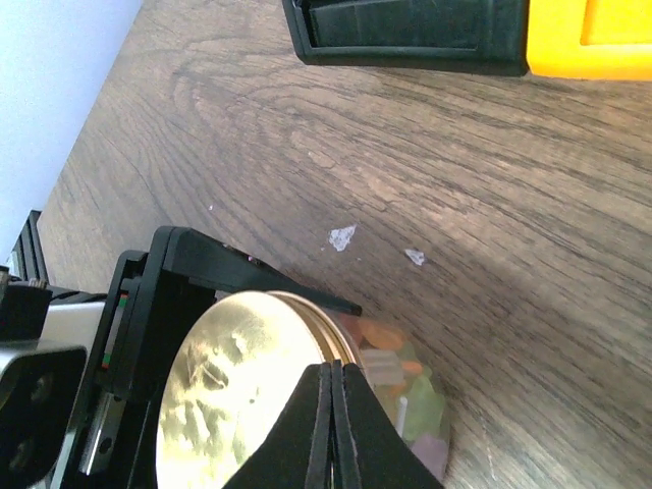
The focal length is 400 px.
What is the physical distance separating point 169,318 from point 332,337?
88mm

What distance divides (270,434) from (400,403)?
0.082 m

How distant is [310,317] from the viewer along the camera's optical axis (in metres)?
0.116

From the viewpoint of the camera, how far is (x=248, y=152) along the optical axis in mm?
268

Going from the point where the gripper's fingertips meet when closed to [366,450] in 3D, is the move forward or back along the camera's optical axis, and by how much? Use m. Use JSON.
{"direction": "back", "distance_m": 0.037}

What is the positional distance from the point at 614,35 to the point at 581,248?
0.062 m

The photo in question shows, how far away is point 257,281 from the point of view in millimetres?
156

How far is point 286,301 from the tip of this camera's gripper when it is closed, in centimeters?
3.4

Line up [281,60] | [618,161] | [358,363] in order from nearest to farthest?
[358,363]
[618,161]
[281,60]

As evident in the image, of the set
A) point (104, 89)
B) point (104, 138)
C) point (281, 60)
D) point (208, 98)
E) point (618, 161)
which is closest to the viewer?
point (618, 161)

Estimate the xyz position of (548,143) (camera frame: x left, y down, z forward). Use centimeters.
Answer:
(-8.2, -3.7, 14.5)

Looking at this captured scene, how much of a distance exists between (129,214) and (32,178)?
0.340m

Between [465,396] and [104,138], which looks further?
[104,138]

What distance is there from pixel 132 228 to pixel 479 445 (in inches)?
12.78

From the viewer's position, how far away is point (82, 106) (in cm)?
56.8

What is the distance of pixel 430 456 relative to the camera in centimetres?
13.4

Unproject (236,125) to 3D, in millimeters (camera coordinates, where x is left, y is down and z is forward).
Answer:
(63, -85, 285)

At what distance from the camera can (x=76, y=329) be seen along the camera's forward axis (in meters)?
0.156

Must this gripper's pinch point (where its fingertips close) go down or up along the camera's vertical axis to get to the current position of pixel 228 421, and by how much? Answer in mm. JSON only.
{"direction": "down", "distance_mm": 18}

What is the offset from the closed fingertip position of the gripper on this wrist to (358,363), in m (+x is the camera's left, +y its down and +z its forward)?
(-0.008, -0.002, 0.012)

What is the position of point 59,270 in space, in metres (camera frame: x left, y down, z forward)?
(0.303, 0.030, 0.451)

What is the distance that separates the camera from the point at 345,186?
203 mm

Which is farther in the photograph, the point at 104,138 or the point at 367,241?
the point at 104,138

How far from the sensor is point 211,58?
0.339 metres

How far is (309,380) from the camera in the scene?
82 millimetres

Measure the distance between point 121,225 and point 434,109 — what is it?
12.26 inches
